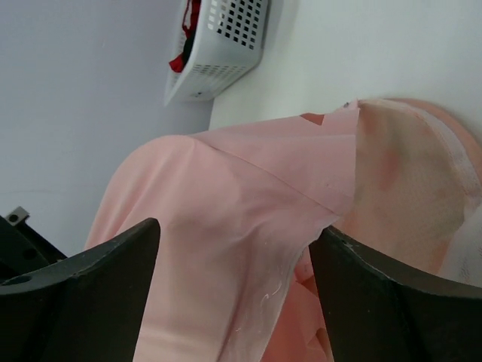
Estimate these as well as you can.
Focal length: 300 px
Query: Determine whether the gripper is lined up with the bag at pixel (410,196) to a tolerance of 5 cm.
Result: no
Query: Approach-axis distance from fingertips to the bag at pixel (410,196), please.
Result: 2.7 cm
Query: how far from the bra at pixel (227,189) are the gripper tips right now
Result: 1.9 cm
